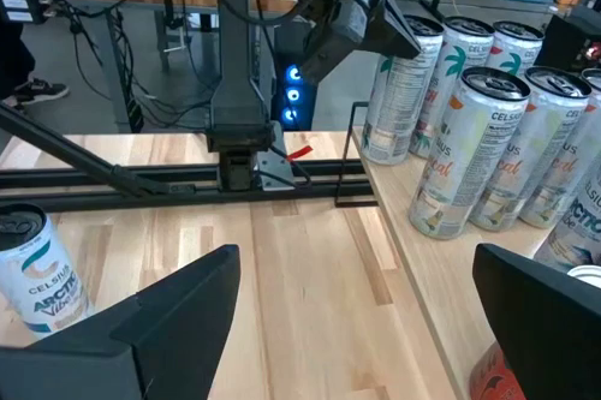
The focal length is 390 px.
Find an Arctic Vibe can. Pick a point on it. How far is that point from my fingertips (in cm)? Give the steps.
Where the fingertips would meet: pixel (367, 264), depth ≈ 10.9 cm
Arctic Vibe can: pixel (557, 105), depth ≈ 30.4 cm
Ahead = object depth - fingertip depth = 30.4 - 10.9 = 19.5 cm
Right of the fingertips ≈ 16.8 cm
Down from the fingertips ≈ -9.1 cm
Distance = sqrt(ahead^2 + right^2 + down^2) = sqrt(19.5^2 + 16.8^2 + (-9.1)^2) = 27.3 cm
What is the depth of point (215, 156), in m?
0.67
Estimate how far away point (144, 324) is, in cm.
6.3
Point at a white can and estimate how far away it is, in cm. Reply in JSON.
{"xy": [17, 249], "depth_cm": 30.9}
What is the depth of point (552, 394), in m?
0.08
